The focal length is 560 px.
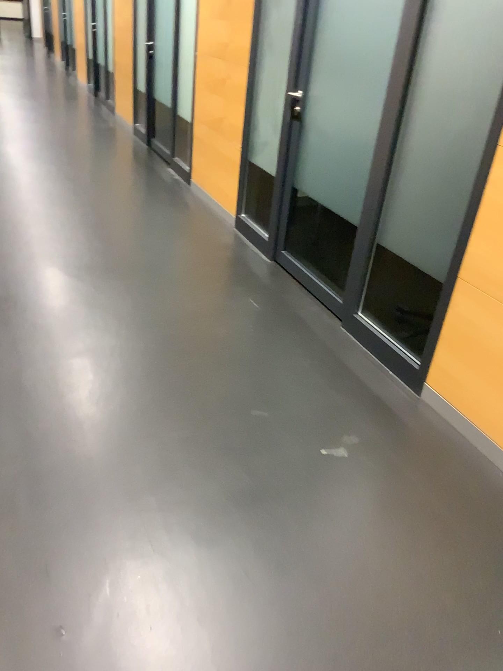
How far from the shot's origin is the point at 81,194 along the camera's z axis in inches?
174

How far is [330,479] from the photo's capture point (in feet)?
6.45

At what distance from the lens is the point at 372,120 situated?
8.92 ft

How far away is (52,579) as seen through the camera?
152 cm

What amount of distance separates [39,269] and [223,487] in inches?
75.6

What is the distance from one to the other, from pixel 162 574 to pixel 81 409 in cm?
80

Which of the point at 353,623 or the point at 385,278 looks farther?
the point at 385,278

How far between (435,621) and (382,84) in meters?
2.16

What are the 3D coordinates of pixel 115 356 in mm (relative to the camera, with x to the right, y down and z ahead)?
(-604, 126, 2490)

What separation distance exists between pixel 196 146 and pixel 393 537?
3533mm

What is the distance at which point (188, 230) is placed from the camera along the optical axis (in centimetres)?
401

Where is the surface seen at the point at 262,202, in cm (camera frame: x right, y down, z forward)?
(8, -91, 401)

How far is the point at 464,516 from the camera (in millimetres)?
1877

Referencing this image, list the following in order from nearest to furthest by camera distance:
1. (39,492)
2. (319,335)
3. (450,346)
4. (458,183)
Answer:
(39,492) → (458,183) → (450,346) → (319,335)

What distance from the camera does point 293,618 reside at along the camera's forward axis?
1494 millimetres

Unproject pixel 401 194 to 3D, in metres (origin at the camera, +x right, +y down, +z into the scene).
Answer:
(0.67, -0.60, 2.50)

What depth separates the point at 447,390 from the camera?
7.66ft

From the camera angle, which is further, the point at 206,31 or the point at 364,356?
the point at 206,31

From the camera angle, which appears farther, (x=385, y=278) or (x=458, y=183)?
(x=385, y=278)

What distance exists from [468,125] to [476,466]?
127 centimetres

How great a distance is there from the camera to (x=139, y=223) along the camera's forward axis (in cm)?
402

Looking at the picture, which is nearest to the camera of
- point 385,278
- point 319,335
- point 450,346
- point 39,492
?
point 39,492

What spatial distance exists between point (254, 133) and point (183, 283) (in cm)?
140
